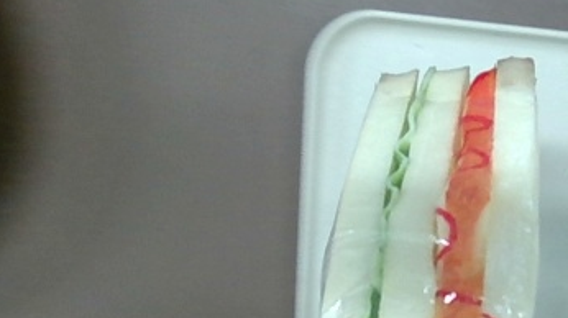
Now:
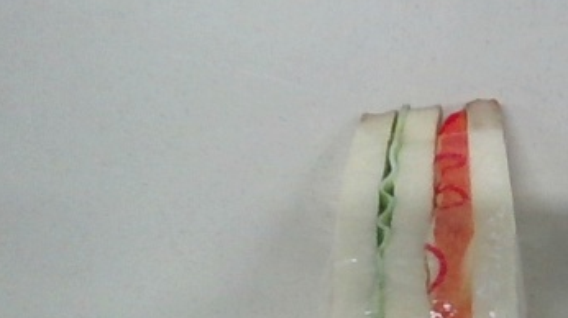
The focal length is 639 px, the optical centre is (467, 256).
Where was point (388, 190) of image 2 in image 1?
moved
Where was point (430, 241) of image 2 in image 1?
moved
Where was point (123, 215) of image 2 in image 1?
hidden
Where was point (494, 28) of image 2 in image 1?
out of view
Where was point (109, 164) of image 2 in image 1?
hidden
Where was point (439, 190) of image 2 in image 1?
moved
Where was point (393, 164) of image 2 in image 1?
moved
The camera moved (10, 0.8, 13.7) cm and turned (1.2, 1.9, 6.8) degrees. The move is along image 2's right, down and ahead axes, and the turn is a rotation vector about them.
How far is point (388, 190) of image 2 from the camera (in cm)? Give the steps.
In image 1: it moved, so can't triangulate
Depth ≈ 17.3 cm
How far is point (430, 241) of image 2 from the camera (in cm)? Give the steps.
In image 1: it moved, so can't triangulate
Depth ≈ 16.2 cm
